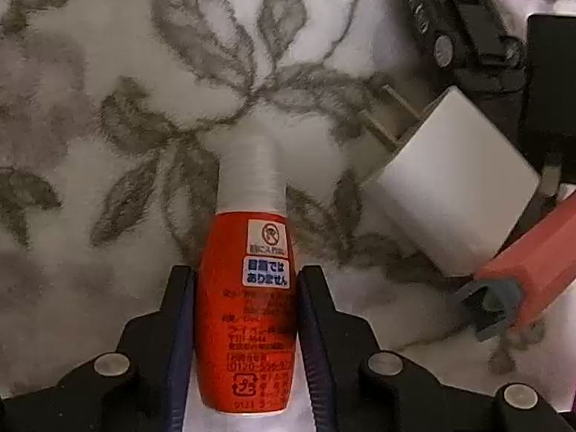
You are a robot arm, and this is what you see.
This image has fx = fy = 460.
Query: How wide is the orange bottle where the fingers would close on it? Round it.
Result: 1 inch
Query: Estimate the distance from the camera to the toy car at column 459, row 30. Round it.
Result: 5 inches
